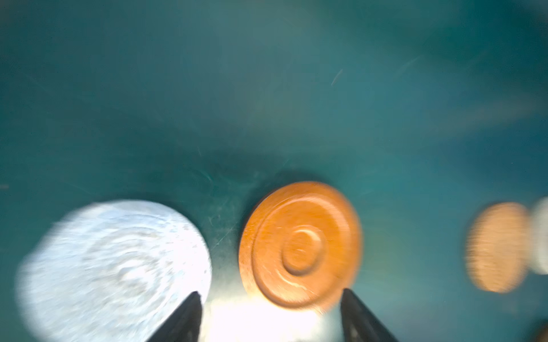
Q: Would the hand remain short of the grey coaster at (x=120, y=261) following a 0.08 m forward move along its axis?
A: no
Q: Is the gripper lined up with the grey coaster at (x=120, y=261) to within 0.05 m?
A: no
